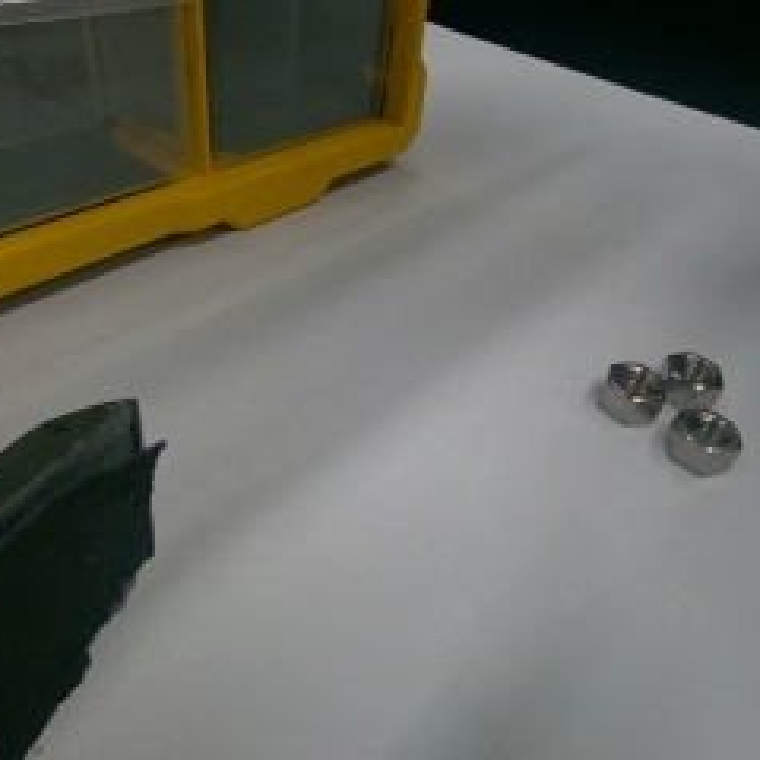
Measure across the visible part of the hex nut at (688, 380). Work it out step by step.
Actual size ≈ 2.1 cm
Endpoints: (666, 380), (723, 380)
Size in the image = 723 - 666 = 57 px
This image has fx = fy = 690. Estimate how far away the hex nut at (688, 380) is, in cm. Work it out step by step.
Depth = focal length × actual size / size in the image = 690 × 2.1 / 57 = 25.4 cm
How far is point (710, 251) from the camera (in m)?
0.360
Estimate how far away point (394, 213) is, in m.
0.339
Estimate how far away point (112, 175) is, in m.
0.256
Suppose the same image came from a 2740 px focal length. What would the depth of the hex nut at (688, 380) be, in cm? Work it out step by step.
Depth = focal length × actual size / size in the image = 2740 × 2.1 / 57 = 100.9 cm
